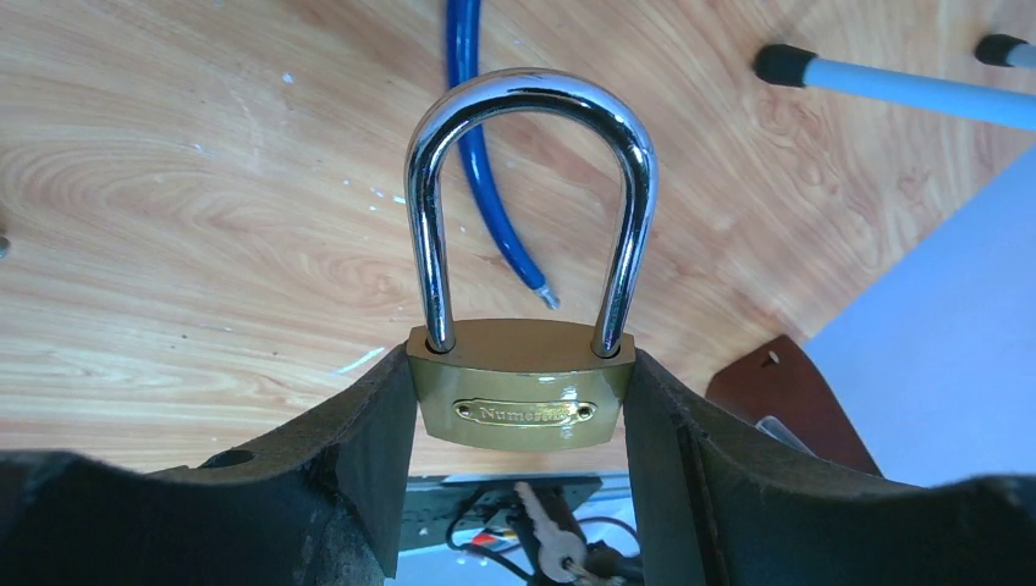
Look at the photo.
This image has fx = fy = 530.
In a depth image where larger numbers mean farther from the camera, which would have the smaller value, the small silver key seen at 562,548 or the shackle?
the shackle
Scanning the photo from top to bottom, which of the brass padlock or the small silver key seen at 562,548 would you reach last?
the small silver key
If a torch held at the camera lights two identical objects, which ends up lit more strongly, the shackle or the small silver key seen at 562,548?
the shackle
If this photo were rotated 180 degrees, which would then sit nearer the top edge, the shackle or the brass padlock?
the brass padlock
